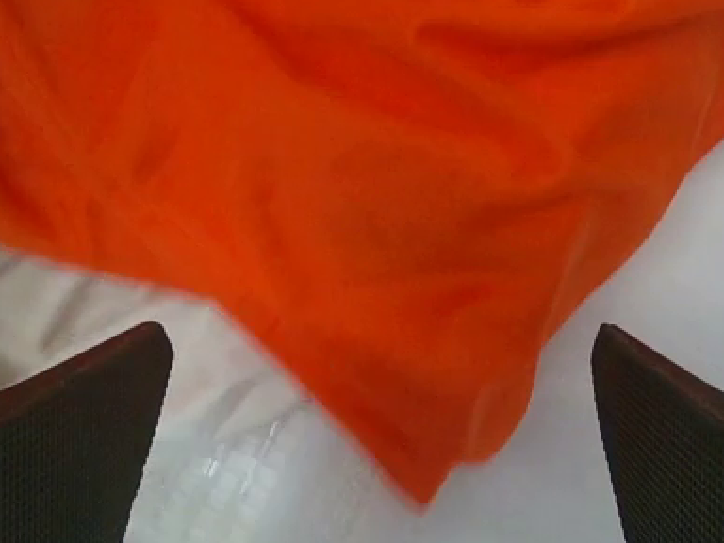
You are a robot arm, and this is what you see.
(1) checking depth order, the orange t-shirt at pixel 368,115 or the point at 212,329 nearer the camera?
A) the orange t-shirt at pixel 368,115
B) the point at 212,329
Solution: A
